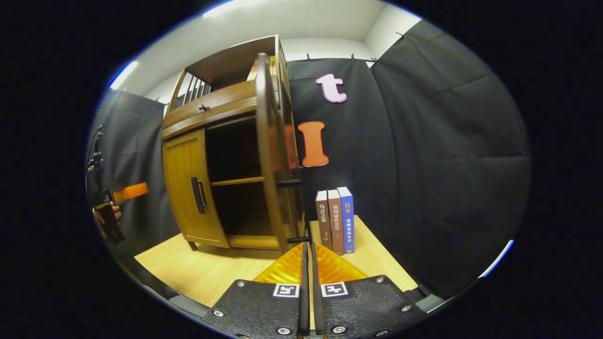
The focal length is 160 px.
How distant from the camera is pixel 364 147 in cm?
95.0

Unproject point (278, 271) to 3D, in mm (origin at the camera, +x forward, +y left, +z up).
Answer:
(86, 18, -80)

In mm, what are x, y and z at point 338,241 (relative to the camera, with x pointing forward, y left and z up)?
(522, -138, -301)

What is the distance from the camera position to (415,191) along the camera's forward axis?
0.816 meters

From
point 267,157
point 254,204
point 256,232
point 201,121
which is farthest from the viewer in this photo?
point 254,204

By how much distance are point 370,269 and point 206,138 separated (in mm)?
802

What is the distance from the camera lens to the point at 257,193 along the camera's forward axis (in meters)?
0.878

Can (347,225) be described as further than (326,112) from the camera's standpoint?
No

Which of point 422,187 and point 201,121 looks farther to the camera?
point 422,187

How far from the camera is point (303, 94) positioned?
0.932 m

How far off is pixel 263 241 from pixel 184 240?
64.1cm

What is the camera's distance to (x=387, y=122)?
906 millimetres

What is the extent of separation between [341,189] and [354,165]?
403 millimetres

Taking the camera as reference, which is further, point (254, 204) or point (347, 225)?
point (254, 204)

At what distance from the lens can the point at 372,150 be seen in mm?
946

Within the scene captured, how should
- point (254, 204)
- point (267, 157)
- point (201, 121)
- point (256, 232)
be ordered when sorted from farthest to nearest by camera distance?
point (254, 204) → point (256, 232) → point (201, 121) → point (267, 157)

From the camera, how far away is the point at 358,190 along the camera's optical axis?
98.0cm

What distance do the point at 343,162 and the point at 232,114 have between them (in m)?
0.750

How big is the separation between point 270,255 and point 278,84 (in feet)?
2.605

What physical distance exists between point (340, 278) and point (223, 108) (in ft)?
1.945

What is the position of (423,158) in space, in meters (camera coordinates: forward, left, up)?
(0.726, -0.763, 0.106)

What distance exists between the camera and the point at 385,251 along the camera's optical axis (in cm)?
46.7

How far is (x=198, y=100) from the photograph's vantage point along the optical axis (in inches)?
17.52
